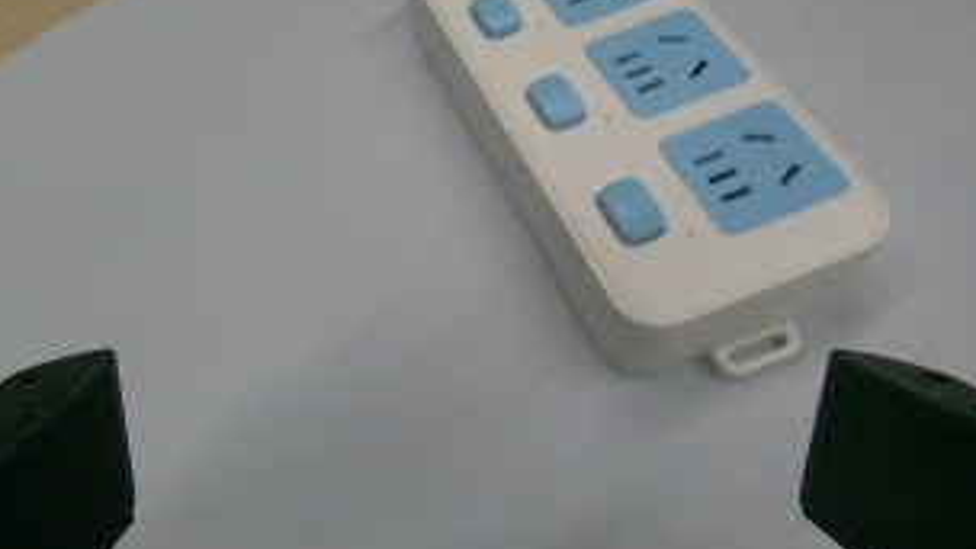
**Question:** If you guide a person sharing the camera's view toward the power strip by clock directions, with 12 straight ahead, is it closer to 9 o'clock or 3 o'clock?
**Answer:** 3 o'clock

**Question:** Which way should the power strip slide to reach the nearer side edge of the photo, left or right?
**Answer:** right

